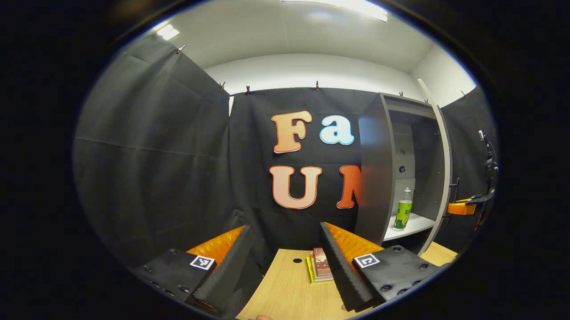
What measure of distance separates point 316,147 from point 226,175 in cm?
63.5

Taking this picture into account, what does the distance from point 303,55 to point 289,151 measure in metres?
1.56

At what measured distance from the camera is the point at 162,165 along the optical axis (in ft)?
1.41

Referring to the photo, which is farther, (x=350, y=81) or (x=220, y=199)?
(x=350, y=81)

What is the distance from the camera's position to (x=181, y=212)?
484 mm

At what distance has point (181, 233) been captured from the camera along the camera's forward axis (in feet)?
1.43

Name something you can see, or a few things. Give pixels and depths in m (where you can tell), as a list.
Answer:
- wooden table (285,289)
- clear bottle (404,212)
- grey cabinet (376,173): 0.527 m

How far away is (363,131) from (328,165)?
12.56 inches

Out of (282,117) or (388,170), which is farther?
(282,117)

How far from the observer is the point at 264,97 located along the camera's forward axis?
3.463 feet

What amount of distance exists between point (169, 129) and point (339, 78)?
1.58 m

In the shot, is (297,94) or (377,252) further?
(297,94)

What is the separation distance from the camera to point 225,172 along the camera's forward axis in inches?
35.50

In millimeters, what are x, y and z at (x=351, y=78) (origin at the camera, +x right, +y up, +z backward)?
(748, 1050, -1185)

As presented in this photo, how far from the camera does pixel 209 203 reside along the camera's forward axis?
0.69 meters

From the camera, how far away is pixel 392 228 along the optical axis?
1.430 ft

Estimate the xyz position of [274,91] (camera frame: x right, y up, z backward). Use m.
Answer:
(-0.073, 0.664, -1.051)

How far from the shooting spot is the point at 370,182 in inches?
23.38
